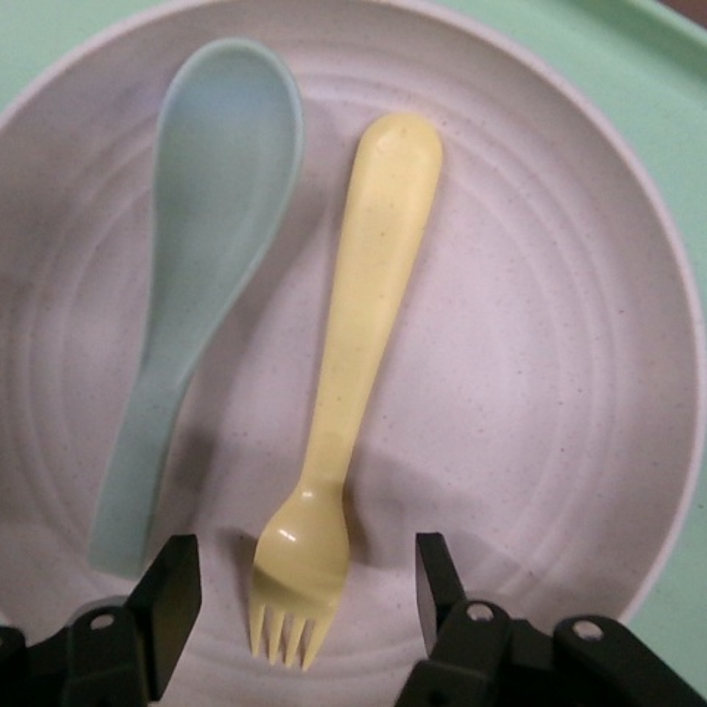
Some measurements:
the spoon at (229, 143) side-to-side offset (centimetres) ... 1.8 to the left
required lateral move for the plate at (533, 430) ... right
